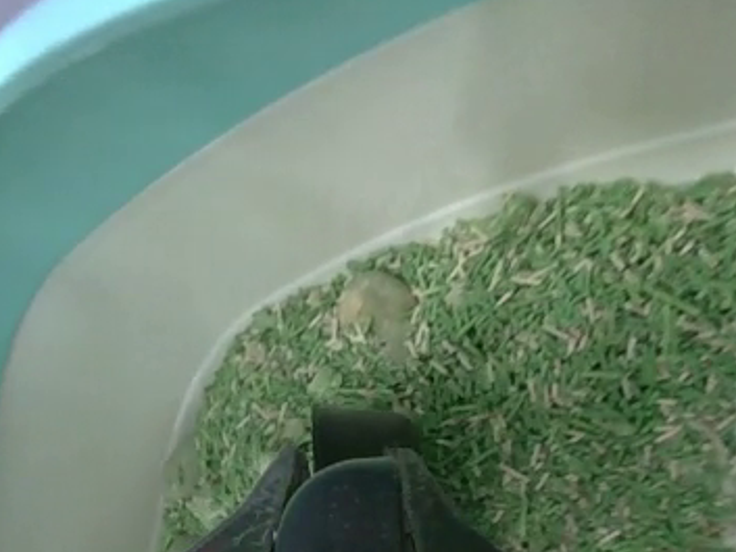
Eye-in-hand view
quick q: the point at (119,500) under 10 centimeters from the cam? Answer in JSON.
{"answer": false}

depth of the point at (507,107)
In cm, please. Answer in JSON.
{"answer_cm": 20.3}

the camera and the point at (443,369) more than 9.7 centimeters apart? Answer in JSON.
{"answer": true}

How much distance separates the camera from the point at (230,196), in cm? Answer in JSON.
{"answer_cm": 23.4}

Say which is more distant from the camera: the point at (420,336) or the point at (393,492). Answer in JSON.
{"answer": "point at (420,336)"}

